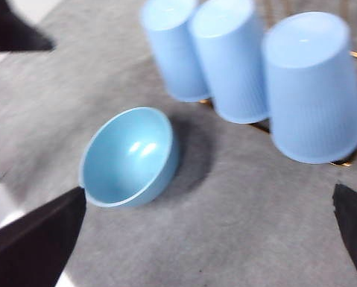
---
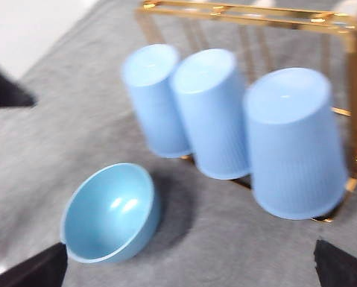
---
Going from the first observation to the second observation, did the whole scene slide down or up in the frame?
Down.
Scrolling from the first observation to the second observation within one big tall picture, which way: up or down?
Up.
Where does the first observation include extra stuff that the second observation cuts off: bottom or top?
Bottom.
